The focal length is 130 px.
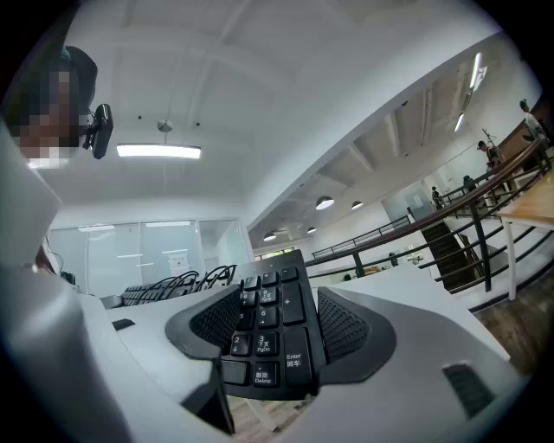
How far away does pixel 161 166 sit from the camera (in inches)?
61.59
